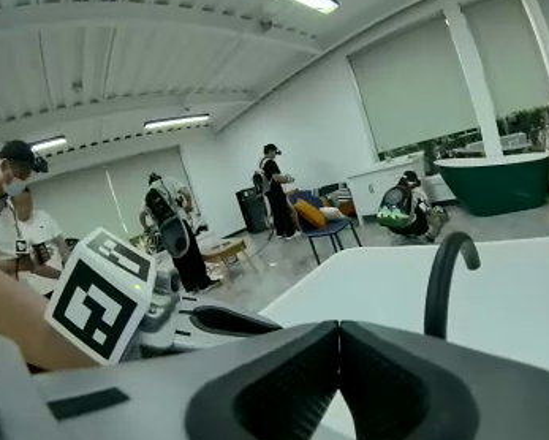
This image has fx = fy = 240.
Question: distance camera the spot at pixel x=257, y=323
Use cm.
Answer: The camera is 22.0 cm from the spot at pixel x=257, y=323.

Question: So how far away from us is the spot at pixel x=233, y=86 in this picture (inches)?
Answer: It's roughly 152.5 in from the lens.

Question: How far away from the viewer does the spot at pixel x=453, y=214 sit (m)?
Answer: About 2.220 m.

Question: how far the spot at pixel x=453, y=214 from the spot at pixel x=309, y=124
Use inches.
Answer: I'd say 104.8 in.

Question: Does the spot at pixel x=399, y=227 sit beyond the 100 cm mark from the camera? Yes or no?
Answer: yes

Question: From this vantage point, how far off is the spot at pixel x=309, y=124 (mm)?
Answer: 3791 mm, roughly.

